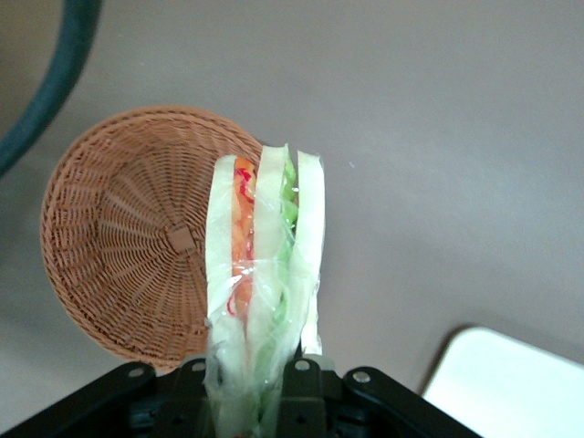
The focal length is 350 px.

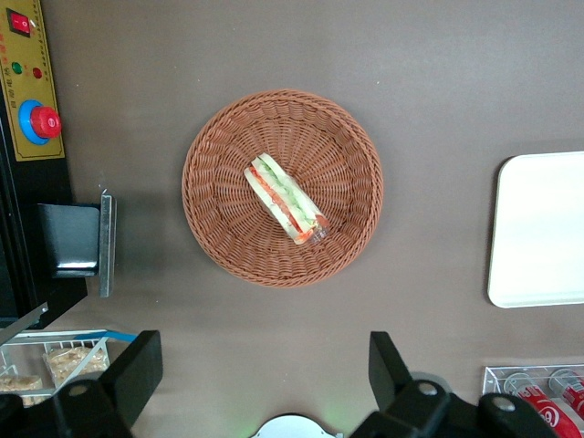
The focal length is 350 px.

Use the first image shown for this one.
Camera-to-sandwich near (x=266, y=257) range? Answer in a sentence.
The scene depth at the sandwich near (x=266, y=257) is 13.0 cm.
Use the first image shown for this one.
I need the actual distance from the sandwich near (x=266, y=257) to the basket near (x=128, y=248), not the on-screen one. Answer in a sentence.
A straight line from the sandwich near (x=266, y=257) to the basket near (x=128, y=248) would be 34.9 cm long.
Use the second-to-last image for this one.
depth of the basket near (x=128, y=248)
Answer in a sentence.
Measured from the camera, the basket near (x=128, y=248) is 42.4 cm away.
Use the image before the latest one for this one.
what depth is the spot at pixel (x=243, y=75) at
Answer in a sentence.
The spot at pixel (x=243, y=75) sits 39.8 cm from the camera.
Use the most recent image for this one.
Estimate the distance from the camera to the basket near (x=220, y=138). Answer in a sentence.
The distance between the camera and the basket near (x=220, y=138) comes out to 51.7 cm.
